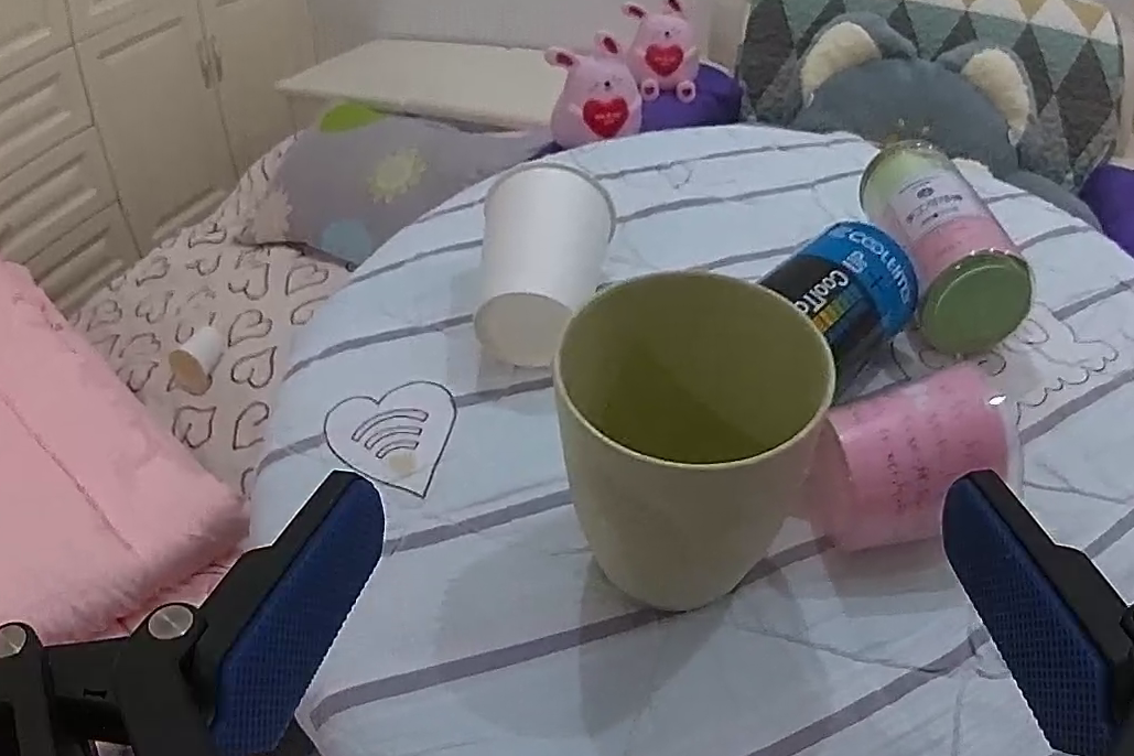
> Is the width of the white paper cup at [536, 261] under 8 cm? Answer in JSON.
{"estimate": true}
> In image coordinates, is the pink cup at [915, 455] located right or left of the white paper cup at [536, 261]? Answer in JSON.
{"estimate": "right"}
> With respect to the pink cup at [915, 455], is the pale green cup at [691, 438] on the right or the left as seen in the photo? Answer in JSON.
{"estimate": "left"}
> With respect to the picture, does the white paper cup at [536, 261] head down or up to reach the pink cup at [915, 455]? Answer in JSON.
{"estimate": "down"}
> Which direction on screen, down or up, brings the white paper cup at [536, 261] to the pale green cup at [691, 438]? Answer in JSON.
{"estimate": "down"}
